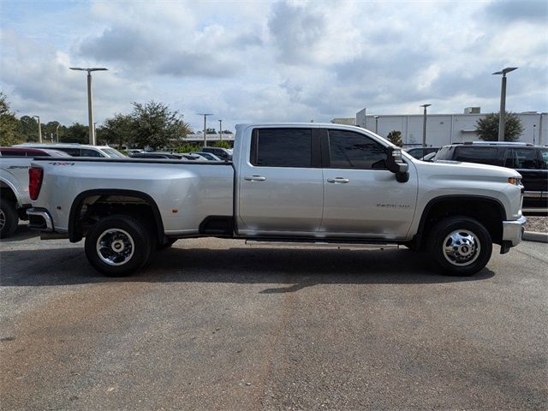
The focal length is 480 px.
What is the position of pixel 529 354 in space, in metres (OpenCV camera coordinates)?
(2.15, 1.25, 4.01)

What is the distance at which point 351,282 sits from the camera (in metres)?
6.05

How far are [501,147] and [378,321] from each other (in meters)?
9.83

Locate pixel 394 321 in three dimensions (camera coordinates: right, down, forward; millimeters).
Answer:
(1192, 1149, 4719)

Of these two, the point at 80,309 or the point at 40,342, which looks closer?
the point at 40,342

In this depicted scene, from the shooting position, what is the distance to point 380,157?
6.29 m

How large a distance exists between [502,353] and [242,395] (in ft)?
7.41

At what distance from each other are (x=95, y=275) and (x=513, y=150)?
11.1m

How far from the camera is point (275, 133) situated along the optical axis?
21.2 feet

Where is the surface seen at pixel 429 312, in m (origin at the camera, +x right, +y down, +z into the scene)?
(1.62, 1.12, 4.97)

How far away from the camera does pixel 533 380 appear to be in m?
3.56

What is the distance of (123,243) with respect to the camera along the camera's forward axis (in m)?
6.24

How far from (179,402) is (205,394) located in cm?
20

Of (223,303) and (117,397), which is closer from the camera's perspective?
(117,397)

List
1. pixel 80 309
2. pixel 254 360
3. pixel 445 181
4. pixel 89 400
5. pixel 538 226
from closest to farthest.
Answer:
1. pixel 89 400
2. pixel 254 360
3. pixel 80 309
4. pixel 445 181
5. pixel 538 226

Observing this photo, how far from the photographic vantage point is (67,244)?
8453 millimetres

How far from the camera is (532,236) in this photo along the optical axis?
29.9 feet

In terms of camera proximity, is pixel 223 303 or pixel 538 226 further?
pixel 538 226

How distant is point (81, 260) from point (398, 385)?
540 centimetres

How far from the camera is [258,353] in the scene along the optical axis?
156 inches

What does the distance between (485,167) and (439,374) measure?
11.9 feet

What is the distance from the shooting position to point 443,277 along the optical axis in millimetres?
6348

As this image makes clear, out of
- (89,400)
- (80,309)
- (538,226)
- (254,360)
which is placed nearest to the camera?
(89,400)
